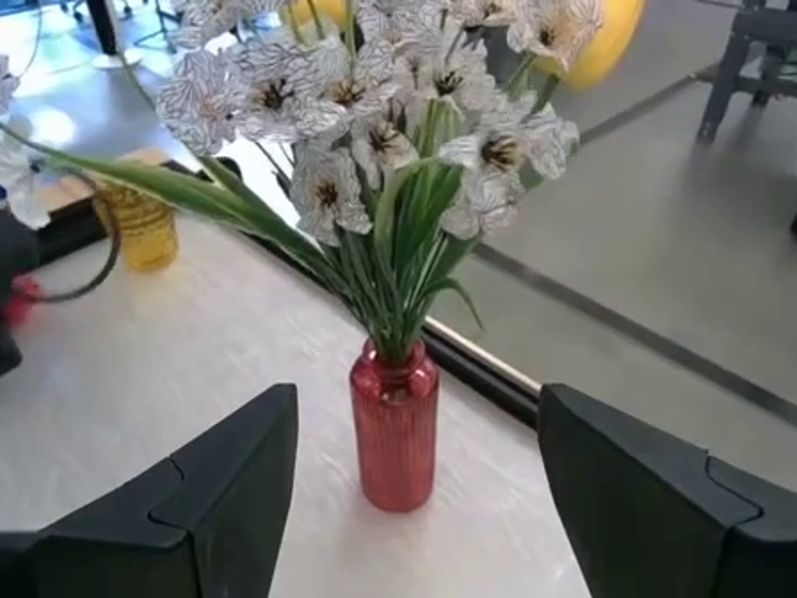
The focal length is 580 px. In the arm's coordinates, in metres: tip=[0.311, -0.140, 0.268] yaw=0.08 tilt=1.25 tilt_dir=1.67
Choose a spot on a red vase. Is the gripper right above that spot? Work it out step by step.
Red vase: pixel (395, 428)
Spot straight below the gripper: below the image
Error right in the image ≈ -0.010 m
Error up in the image ≈ 0.148 m
Image right, in the arm's axes = (cos(yaw), sin(yaw)) = (cos(0.08), sin(0.08)) = (0.997, 0.080)
Image up, in the arm's axes = (-sin(yaw), cos(yaw)) = (-0.080, 0.997)
Move = error right × image right + error up × image up = -0.010 × (0.997, 0.080) + 0.148 × (-0.080, 0.997) = (-0.022, 0.147) m
Target = tip + move = (0.311, -0.140) + (-0.022, 0.147) = (0.289, 0.007) m
Distance to move = √((-0.022)² + 0.147²) = 0.149 m
Lined up (within 0.02 m)? 0.149 ≥ 0.02, so no
